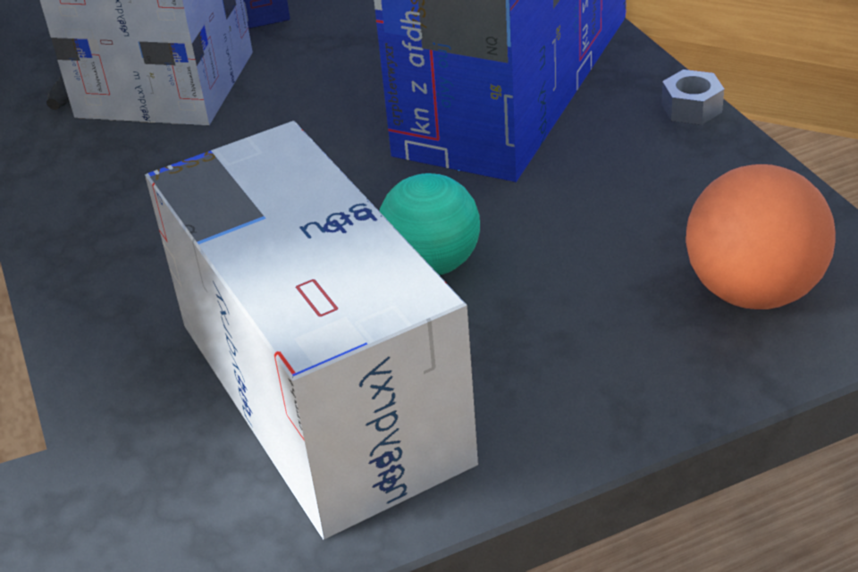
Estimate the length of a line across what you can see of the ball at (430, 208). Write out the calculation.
True span ≈ 4.1 cm
Opposite edges: (403, 180), (471, 252)
Span in pixels = √((471 − 403)² + (252 − 180)²) = 99 px
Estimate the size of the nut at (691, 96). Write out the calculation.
True span ≈ 2.9 cm
Opposite edges: (662, 93), (722, 100)
Span in pixels = √((722 − 662)² + (100 − 93)²) = 60 px
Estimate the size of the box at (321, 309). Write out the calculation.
True span ≈ 15.2 cm
Opposite edges: (216, 148), (435, 484)
Span in pixels = √((435 − 216)² + (484 − 148)²) = 401 px
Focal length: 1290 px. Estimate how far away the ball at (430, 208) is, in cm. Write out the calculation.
Depth = focal length × true span / span in pixels = 1290 × 4.1 / 99 = 53.4 cm
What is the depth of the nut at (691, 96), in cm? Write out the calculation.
Depth = focal length × true span / span in pixels = 1290 × 2.9 / 60 = 62.4 cm
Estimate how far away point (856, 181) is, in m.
2.06
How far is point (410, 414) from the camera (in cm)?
43.1
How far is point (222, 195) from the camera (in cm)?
47.0
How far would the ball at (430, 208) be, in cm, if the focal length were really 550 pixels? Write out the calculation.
Depth = focal length × true span / span in pixels = 550 × 4.1 / 99 = 22.8 cm
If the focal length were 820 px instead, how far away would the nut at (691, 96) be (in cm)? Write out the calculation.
Depth = focal length × true span / span in pixels = 820 × 2.9 / 60 = 39.6 cm
